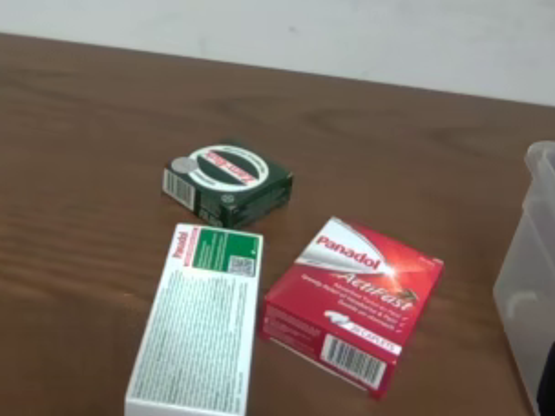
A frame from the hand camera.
how far is the small dark green box seen at <227, 183> from the red Panadol box seen at <347, 298> in real life
Use cm.
~11.7 cm.

Quick one: is the red Panadol box seen at <347, 298> under 3 cm wide?
No.

How far away from the viewer does the red Panadol box seen at <347, 298> sit? Use cm.
~30.1 cm.

Report the depth value at the small dark green box seen at <227, 183>. Use cm.
~38.2 cm.

